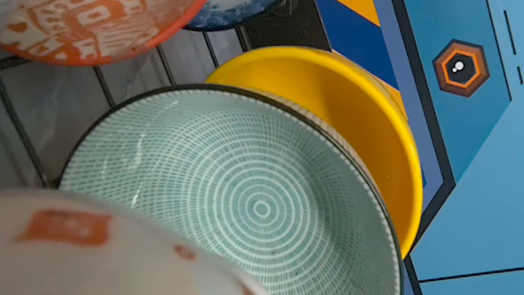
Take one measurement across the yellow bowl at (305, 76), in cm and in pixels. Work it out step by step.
Real size ≈ 8.7 cm
Edges: (258, 49), (422, 195)
Size in pixels = √((422 − 258)² + (195 − 49)²) = 220 px
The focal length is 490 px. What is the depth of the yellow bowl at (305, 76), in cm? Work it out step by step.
Depth = focal length × real size ÷ size in pixels = 490 × 8.7 ÷ 220 = 19.4 cm
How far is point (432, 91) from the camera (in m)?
0.432
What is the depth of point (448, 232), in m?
0.469
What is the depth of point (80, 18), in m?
0.157
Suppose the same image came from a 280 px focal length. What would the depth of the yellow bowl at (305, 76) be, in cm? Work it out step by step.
Depth = focal length × real size ÷ size in pixels = 280 × 8.7 ÷ 220 = 11.1 cm
